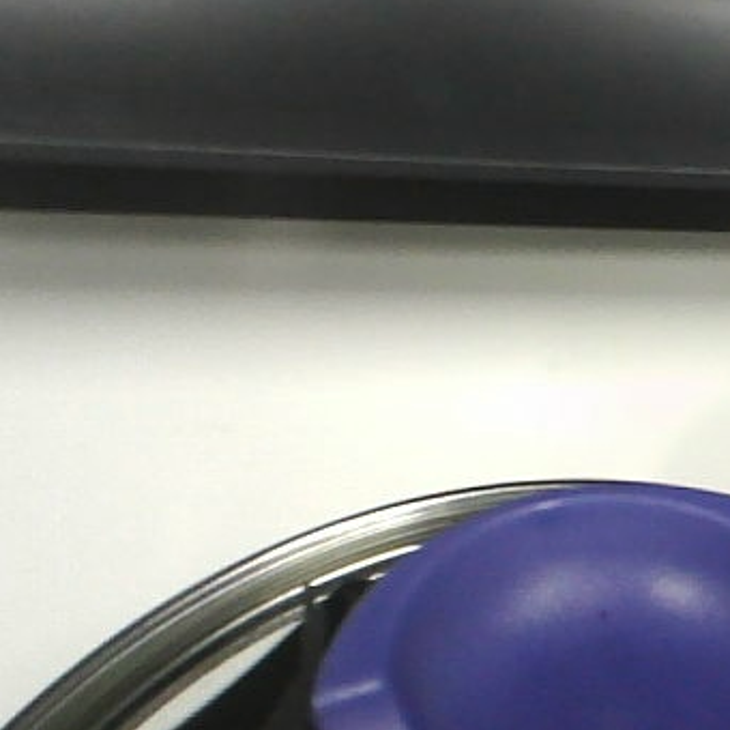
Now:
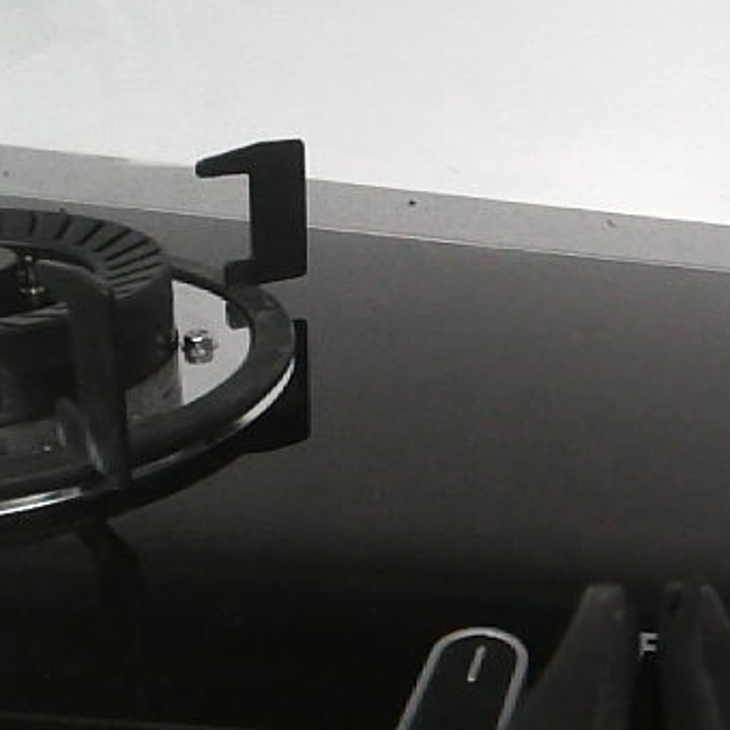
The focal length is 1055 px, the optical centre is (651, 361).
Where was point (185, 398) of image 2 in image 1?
out of view
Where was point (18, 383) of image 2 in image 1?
out of view
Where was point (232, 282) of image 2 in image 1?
out of view
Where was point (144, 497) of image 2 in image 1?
out of view
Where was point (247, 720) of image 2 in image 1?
out of view
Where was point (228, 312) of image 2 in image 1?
out of view
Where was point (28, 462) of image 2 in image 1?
out of view
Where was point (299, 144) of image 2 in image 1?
out of view
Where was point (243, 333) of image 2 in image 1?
out of view
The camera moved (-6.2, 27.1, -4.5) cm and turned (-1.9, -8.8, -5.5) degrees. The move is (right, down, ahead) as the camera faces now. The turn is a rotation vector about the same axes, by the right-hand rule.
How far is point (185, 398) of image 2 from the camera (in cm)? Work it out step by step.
Match in image 1: out of view, so can't triangulate
Depth by eye ≈ 31.9 cm
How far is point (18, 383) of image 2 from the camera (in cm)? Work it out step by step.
Match in image 1: out of view, so can't triangulate
Depth by eye ≈ 28.5 cm
